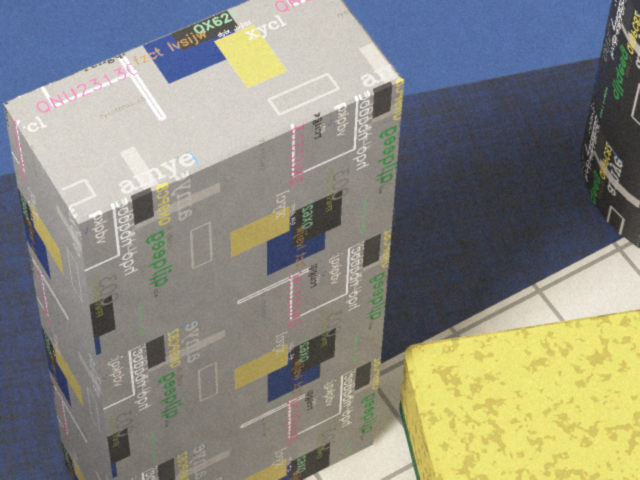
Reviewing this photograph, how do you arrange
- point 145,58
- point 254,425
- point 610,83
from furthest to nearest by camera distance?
point 610,83 → point 254,425 → point 145,58

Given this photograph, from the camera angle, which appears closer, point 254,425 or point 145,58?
point 145,58

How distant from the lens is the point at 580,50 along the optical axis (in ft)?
5.642

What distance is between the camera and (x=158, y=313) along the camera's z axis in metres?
0.511

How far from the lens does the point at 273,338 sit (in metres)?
0.551

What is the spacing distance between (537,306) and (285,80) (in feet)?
0.674

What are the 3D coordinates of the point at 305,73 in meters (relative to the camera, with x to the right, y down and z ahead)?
(-0.003, -0.040, 0.489)

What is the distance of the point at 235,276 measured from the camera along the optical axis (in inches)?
20.35

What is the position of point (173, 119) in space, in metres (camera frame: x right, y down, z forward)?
(-0.034, -0.028, 0.480)

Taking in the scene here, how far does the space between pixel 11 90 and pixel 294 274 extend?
3.889 feet

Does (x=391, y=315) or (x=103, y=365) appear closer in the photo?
(x=103, y=365)

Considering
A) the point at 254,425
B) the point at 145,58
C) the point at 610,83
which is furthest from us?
the point at 610,83

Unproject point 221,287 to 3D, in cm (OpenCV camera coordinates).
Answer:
(-2.5, 1.2, 51.7)

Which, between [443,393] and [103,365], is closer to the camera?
[103,365]

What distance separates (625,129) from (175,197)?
211 mm

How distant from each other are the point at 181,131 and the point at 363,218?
0.070m

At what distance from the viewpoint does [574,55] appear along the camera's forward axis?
5.631ft

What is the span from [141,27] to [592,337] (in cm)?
115.0

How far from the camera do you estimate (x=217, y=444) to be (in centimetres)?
58.1

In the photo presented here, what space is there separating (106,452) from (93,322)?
68 mm

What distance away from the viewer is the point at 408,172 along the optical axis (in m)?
0.698

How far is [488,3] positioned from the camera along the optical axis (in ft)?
5.734

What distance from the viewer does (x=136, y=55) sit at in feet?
1.612
